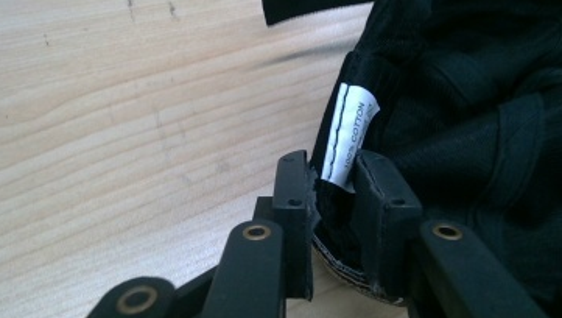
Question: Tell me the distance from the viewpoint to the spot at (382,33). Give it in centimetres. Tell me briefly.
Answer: 9.4 cm, roughly.

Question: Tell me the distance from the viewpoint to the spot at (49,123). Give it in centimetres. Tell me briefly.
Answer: 15.2 cm, roughly.

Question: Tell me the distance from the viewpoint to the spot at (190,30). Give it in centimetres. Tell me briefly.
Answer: 18.0 cm, roughly.

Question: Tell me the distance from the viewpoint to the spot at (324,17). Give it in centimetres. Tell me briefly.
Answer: 18.8 cm, roughly.

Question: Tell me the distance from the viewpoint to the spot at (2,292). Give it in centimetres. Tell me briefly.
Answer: 12.0 cm, roughly.

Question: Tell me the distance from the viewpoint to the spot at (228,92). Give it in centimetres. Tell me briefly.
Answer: 16.2 cm, roughly.

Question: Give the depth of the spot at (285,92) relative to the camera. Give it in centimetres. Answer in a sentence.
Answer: It's roughly 16.3 cm from the lens.

